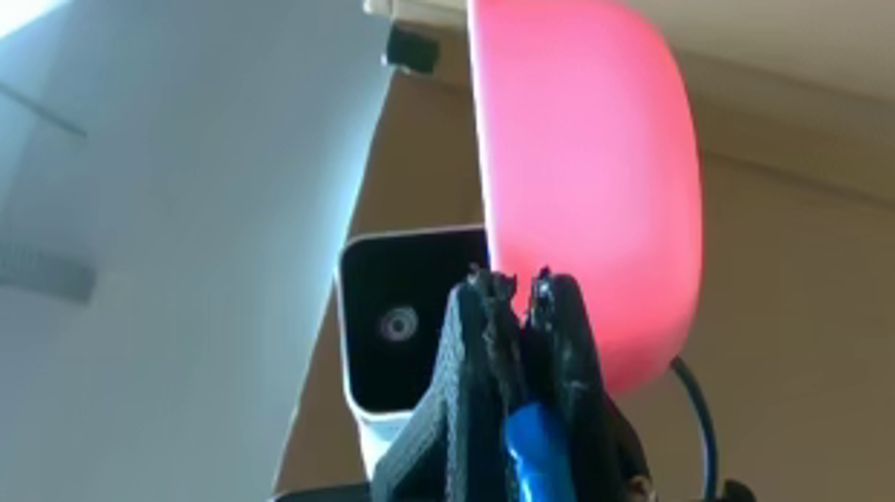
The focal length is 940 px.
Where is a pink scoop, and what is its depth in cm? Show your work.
Location: (590, 191)
Endpoints: (482, 192), (698, 174)
Apparent span = sqrt((698 - 482)^2 + (192 - 174)^2) = 217 px
Actual span ≈ 3.5 cm
Distance from the camera = focal length * actual span / apparent span = 940 * 3.5 / 217 = 15.2 cm
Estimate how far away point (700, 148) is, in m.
1.02
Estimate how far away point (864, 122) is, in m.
1.01
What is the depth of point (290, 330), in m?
2.52
